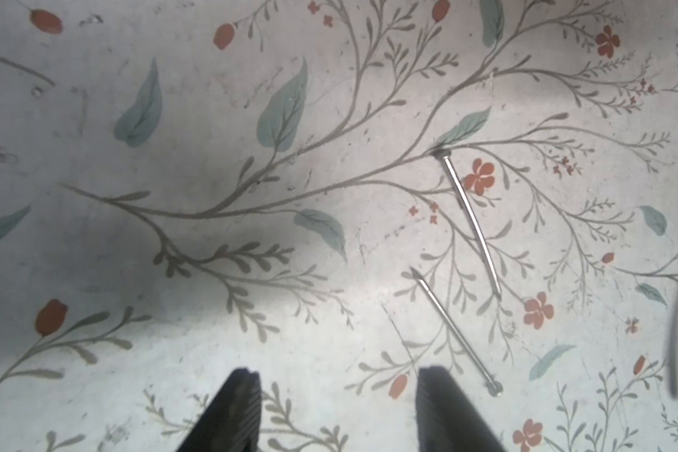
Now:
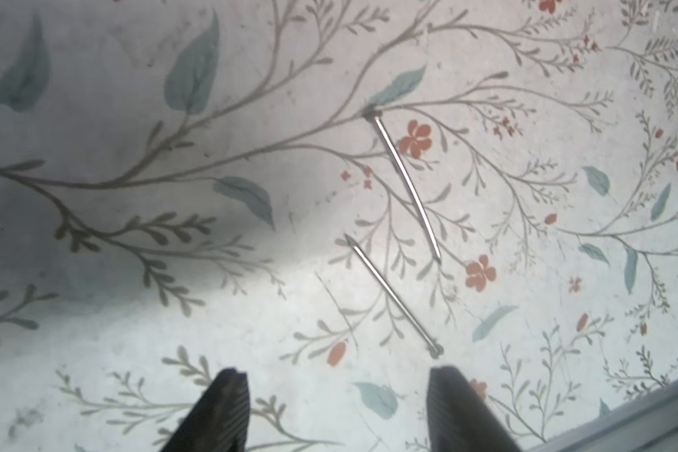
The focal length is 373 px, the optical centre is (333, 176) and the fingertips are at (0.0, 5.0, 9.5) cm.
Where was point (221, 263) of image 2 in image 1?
[297, 292]
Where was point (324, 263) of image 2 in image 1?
[390, 295]
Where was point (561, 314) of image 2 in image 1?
[618, 355]
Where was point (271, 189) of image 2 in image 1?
[345, 222]
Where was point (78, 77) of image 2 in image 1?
[185, 117]
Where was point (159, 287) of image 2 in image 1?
[240, 313]
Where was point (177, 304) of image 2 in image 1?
[255, 330]
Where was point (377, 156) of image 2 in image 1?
[443, 192]
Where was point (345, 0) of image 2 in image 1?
[419, 47]
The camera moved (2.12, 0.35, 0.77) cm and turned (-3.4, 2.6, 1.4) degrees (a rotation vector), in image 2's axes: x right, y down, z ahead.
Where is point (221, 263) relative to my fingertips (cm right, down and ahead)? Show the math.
In image 1: (297, 292)
Lens distortion: small
Corrected for the turn = (297, 292) rotated by (3.4, -2.6, -1.4) degrees = (283, 270)
Shift in x = 283 − 221 = 62 px
Pixels from centre = 283 − 333 = -50 px
Depth = (focal length × move right − pixels from centre × move ahead) / shift = (373 × 2.12 − (-50) × 0.77) / 62 = (790.76 − (-38.5)) / 62 = 829.26 / 62 = 13.4 cm
Right of the camera = (x − centre x) × depth / focal length = (221 − 333) × 13.4 / 373 = -4.0 cm
Down from the camera = (y − centre y) × depth / focal length = (263 − 176) × 13.4 / 373 = 3.1 cm
Offset = (right, down, depth) − fingertips = (-4.0, 3.1, 13.4) − (0.0, 5.0, 9.5) = (-4.0, -1.9, 3.9) cm
Would the fingertips close on that exact spot? no
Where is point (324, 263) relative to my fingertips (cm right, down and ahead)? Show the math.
In image 1: (390, 295)
Lens distortion: small
Corrected for the turn = (390, 295) rotated by (3.4, -2.6, -1.4) degrees = (375, 269)
Shift in x = 375 − 324 = 51 px
Pixels from centre = 375 − 333 = 42 px
Depth = (focal length × move right − pixels from centre × move ahead) / shift = (373 × 2.12 − 42 × 0.77) / 51 = (790.76 − 32.34) / 51 = 758.42 / 51 = 14.9 cm
Right of the camera ≈ -0.4 cm
Down from the camera ≈ 3.3 cm
Offset = (right, down, depth) − fingertips = (-0.4, 3.3, 14.9) − (0.0, 5.0, 9.5) = (-0.4, -1.7, 5.4) cm
Would the fingertips close on that exact spot? no
